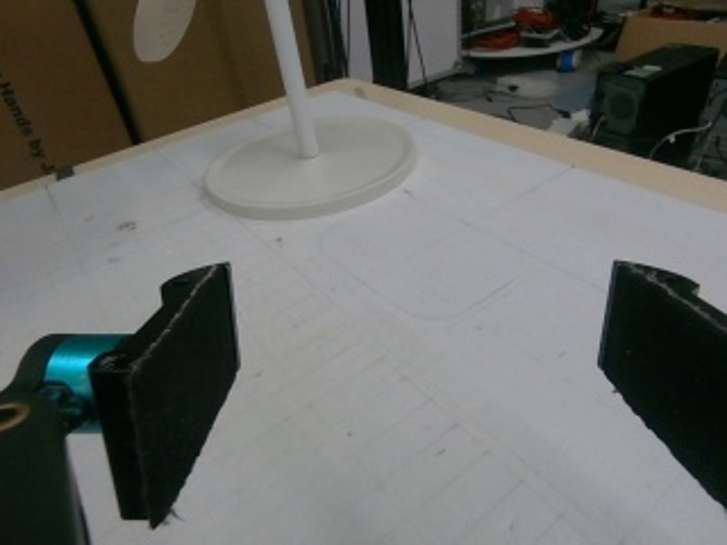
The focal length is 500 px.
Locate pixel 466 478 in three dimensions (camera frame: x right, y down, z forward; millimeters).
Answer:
(45, 89, 212)

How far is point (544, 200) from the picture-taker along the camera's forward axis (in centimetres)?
38.9

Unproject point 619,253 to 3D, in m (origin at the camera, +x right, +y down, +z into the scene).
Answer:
(0.168, -0.013, 0.322)

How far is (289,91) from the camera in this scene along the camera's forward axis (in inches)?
17.74

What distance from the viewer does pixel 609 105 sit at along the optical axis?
1.613 metres

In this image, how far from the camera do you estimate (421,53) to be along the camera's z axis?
2.725m

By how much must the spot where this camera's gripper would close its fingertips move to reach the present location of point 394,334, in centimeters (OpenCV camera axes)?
(0.8, 3.0, 17.7)

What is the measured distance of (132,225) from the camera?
0.445 meters

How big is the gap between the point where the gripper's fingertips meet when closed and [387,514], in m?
0.131

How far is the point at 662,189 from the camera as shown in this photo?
390mm

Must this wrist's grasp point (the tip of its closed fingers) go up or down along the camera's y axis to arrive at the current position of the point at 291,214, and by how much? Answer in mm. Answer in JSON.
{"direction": "up", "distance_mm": 55}

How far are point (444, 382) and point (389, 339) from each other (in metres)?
0.045

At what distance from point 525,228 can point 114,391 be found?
337 mm

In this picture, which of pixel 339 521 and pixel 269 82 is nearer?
pixel 339 521

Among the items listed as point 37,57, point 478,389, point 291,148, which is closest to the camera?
point 478,389

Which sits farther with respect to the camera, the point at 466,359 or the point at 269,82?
the point at 269,82

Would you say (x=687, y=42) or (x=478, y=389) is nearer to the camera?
(x=478, y=389)

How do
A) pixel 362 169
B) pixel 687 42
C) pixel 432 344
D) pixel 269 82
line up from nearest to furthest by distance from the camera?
pixel 432 344 < pixel 362 169 < pixel 269 82 < pixel 687 42

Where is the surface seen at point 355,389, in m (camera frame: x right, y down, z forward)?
(-0.004, 0.062, 0.260)

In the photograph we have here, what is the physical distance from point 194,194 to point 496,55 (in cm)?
276.6

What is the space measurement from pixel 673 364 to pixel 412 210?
1.084 ft

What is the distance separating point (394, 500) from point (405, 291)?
5.53 inches

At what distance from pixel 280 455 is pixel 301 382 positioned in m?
0.044

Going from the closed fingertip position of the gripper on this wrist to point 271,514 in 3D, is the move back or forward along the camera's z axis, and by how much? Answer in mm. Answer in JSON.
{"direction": "forward", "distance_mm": 98}

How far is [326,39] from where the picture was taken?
5.407ft

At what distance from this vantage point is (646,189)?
1.251ft

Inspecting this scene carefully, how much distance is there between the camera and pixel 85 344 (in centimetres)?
7.6
